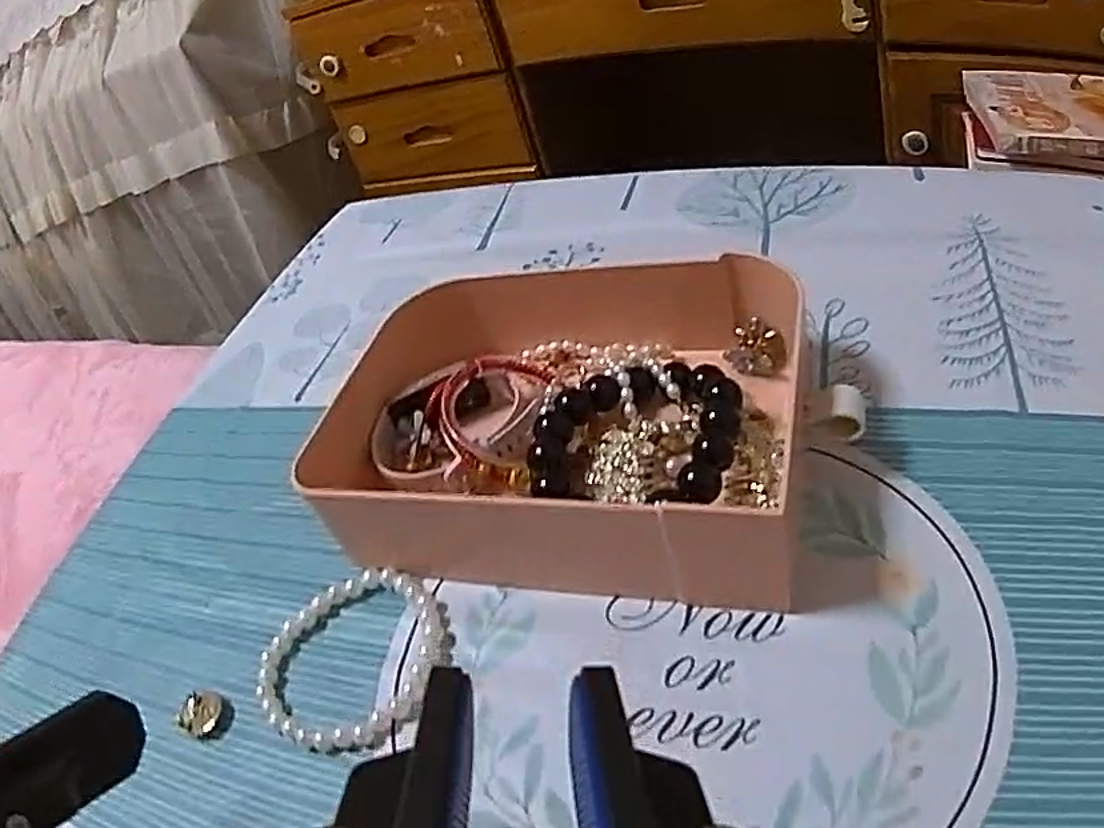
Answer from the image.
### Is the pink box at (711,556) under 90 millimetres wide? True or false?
False.

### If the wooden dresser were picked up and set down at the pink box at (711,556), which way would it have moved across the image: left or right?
Right.

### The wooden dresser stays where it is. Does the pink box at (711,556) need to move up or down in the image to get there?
Up.

